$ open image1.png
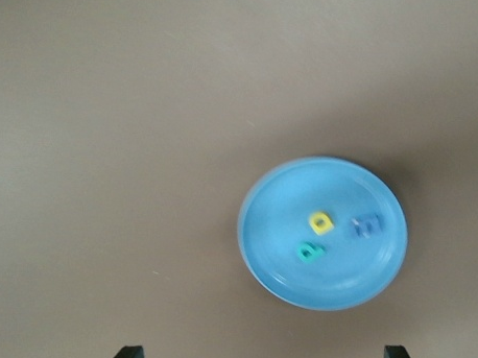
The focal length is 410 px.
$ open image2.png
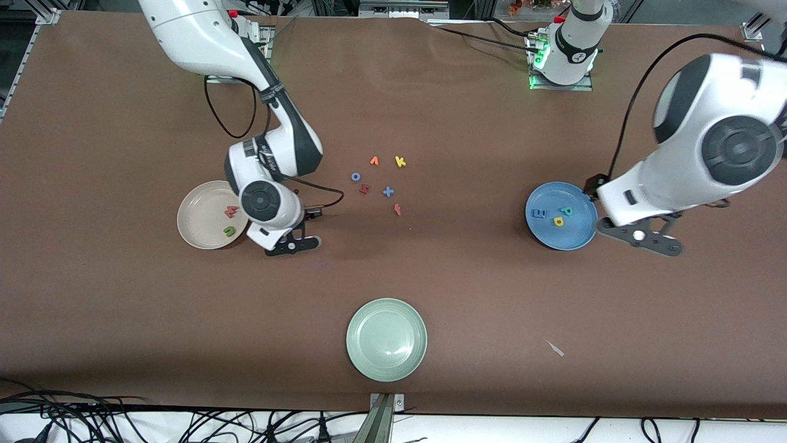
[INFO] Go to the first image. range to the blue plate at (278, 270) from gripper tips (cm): 35.2
